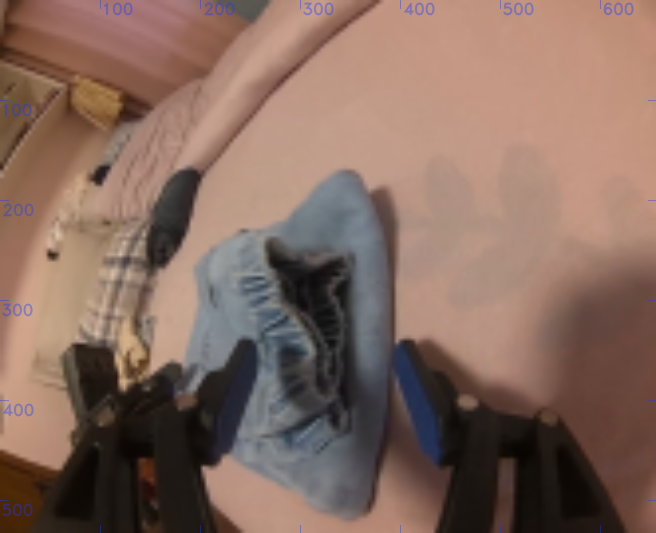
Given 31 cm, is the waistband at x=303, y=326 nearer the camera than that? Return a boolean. True
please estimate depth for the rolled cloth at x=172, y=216 57.1 cm
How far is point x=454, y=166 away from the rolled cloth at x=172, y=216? 59.3 cm
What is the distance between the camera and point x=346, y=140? 24.1 cm
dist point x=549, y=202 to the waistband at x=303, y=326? 13.0 cm
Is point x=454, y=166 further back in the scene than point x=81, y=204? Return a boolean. False
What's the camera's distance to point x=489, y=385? 10.0 cm
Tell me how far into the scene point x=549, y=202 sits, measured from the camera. 10.2 cm
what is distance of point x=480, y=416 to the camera 6.6 cm
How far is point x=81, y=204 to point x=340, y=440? 149.2 cm
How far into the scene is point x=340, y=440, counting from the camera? 13.0 cm
